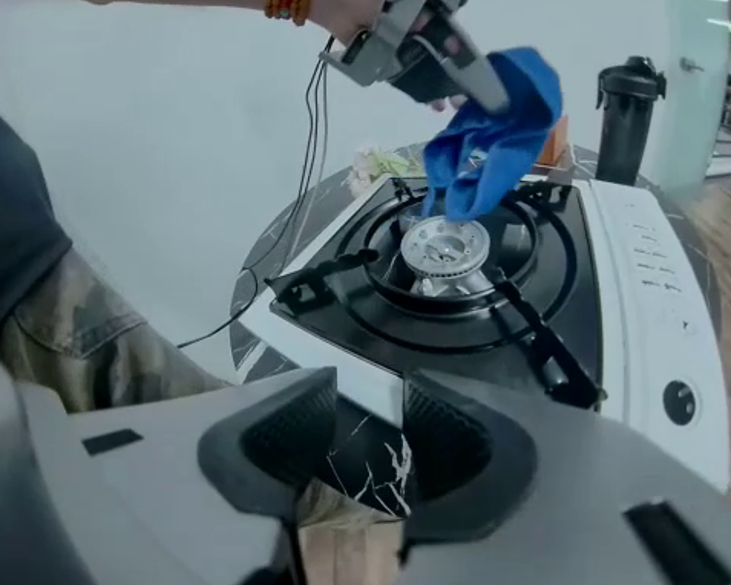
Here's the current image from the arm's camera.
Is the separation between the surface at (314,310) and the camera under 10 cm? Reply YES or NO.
NO
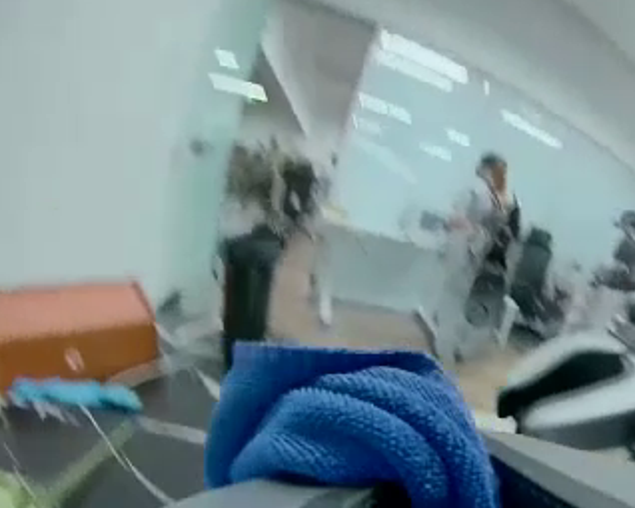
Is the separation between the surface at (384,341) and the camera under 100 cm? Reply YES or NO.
NO
